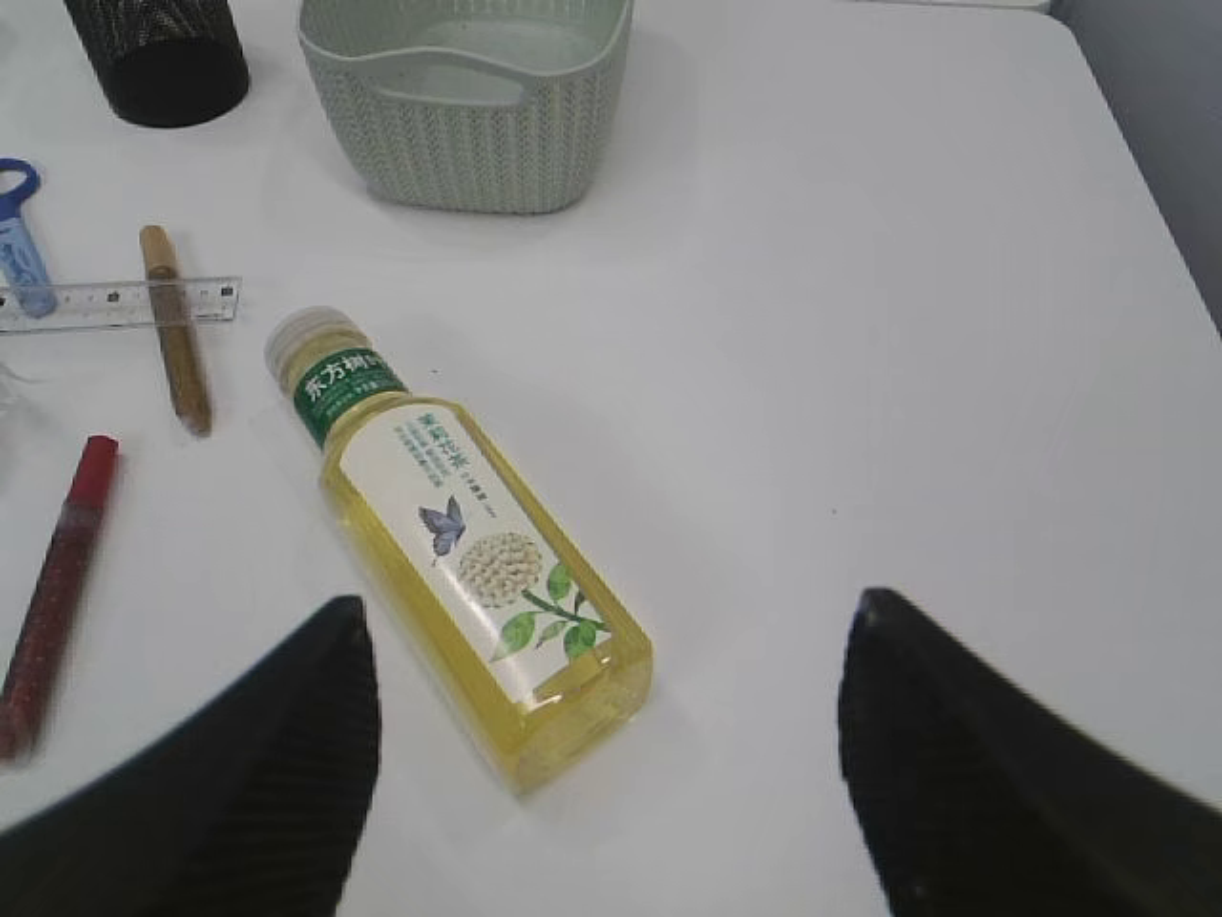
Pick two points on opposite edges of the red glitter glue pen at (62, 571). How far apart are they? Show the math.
Actual size ≈ 12.8 cm
Edges: (6, 759), (103, 437)
Apparent size = sqrt((103 - 6)^2 + (759 - 437)^2) = 336 px
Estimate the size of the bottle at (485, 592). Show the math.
Actual size ≈ 20.6 cm
Edges: (279, 327), (598, 737)
Apparent size = sqrt((598 - 279)^2 + (737 - 327)^2) = 519 px
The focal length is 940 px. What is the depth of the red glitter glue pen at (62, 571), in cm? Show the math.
Depth = focal length * actual size / apparent size = 940 * 12.8 / 336 = 35.8 cm
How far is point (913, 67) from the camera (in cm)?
58.7
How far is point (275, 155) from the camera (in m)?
0.519
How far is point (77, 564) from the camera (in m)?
0.359
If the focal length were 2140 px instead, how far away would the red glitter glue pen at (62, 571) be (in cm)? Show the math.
Depth = focal length * actual size / apparent size = 2140 * 12.8 / 336 = 81.5 cm
